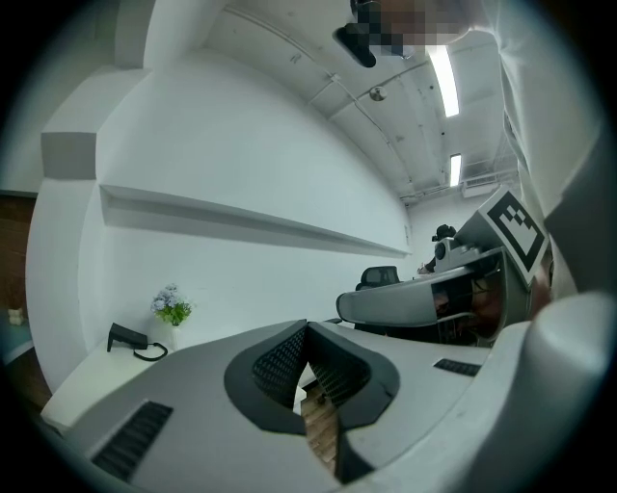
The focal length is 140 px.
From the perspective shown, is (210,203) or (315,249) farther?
(315,249)

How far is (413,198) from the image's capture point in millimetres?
3380

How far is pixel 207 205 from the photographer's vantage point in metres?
0.638

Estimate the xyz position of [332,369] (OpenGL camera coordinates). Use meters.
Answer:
(0.014, -0.074, -0.071)

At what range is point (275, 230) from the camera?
3.290ft

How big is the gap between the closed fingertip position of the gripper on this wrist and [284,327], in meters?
0.030

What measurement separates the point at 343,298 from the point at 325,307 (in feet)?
4.074

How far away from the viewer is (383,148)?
197.6cm

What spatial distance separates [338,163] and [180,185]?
4.809ft

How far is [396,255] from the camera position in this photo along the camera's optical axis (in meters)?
2.850

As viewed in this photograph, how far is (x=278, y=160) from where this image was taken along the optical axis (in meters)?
0.905

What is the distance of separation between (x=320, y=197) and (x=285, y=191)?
1.106 feet

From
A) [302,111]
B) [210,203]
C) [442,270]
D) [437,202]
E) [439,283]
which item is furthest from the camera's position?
[437,202]

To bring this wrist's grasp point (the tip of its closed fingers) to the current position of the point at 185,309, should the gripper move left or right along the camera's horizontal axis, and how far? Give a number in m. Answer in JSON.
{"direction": "left", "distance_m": 0.525}

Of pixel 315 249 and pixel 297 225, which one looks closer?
pixel 297 225

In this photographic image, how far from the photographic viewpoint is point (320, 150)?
126.6 cm

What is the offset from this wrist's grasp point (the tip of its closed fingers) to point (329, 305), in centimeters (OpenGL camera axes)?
(18.6, -49.3, -115.7)

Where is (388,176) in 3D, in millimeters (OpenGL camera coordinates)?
(1709, 1469, -2673)

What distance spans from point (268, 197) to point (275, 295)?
0.626m

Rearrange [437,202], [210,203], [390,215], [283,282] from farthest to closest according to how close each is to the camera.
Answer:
[437,202], [390,215], [283,282], [210,203]

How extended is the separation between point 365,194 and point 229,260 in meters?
1.775

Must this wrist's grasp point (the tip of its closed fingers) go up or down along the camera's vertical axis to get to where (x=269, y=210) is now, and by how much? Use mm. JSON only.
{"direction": "up", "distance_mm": 260}

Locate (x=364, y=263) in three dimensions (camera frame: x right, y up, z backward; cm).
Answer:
(73.5, -22.4, -180.2)

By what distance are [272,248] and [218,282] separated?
0.401 m

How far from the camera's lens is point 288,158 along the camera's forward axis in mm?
973

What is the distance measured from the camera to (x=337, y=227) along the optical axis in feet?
4.078

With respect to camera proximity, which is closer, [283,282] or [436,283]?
[436,283]
